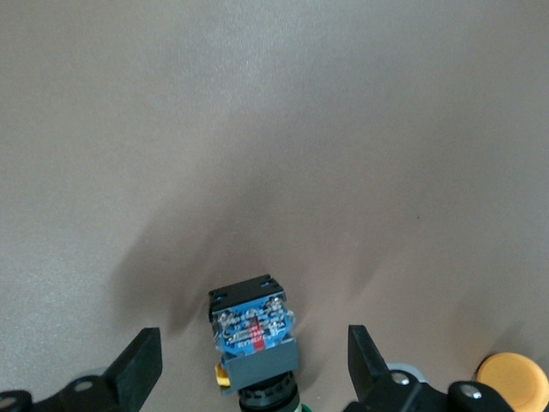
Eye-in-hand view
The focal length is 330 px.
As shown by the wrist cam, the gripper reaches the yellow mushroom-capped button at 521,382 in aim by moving down.
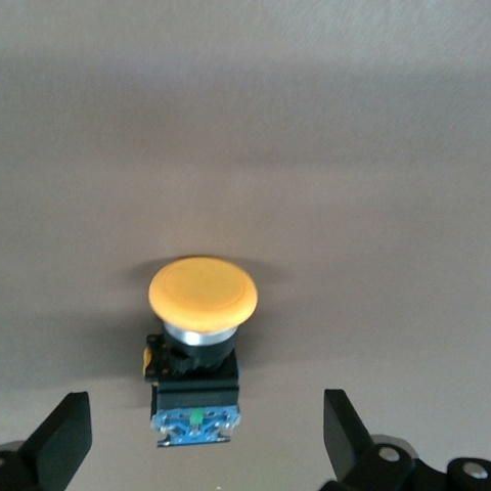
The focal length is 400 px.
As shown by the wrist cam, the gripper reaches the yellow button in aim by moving up.
